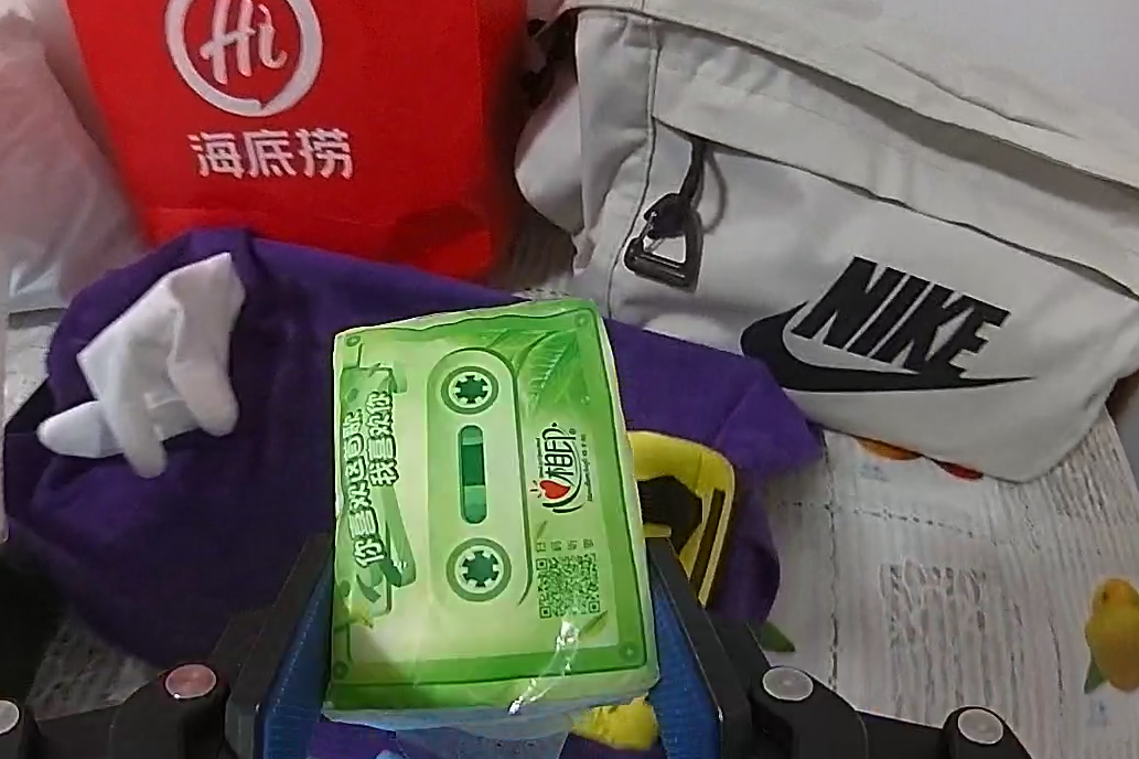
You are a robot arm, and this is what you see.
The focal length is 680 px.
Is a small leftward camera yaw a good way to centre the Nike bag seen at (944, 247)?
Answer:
no
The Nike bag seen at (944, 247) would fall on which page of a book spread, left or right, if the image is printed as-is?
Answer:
right
